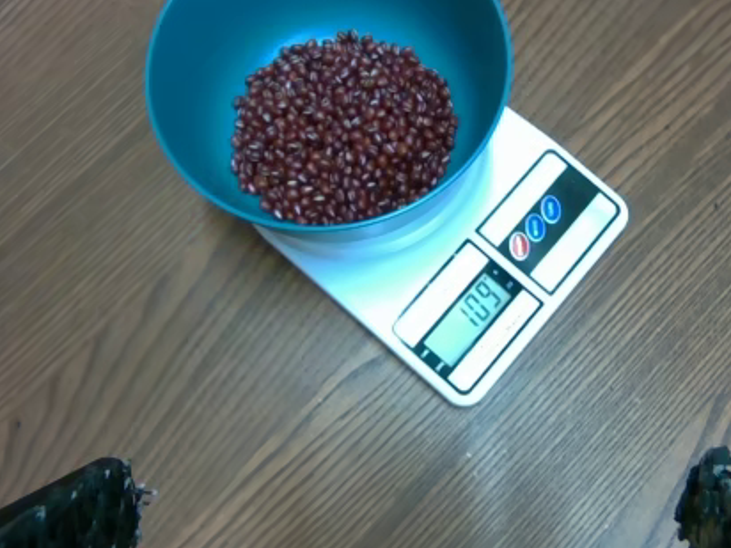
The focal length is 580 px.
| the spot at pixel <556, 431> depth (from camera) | 304mm |
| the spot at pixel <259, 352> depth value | 336mm |
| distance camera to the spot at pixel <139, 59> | 402mm |
